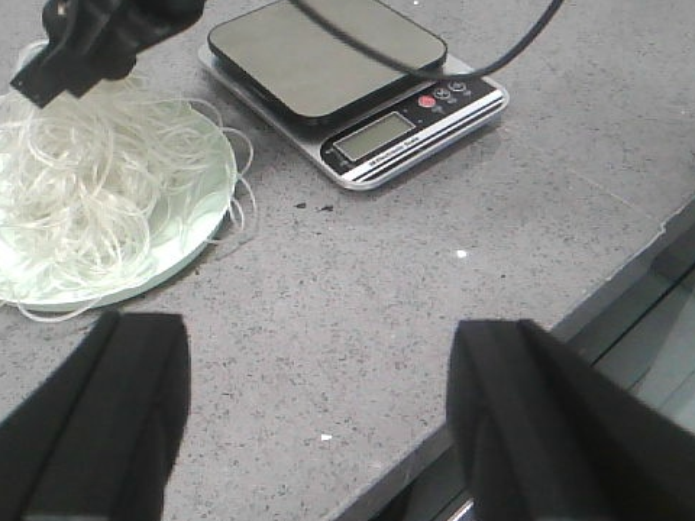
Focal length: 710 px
[request] Is the surface at (0, 248) nearer than 800mm to the camera or not?
[reply] yes
[request] Please tell me the depth of the surface at (689, 61) as seen from the camera.
[reply] ~545mm
[request] Could you work out the distance between the surface at (372, 42) and the surface at (689, 61)?
[reply] ~246mm
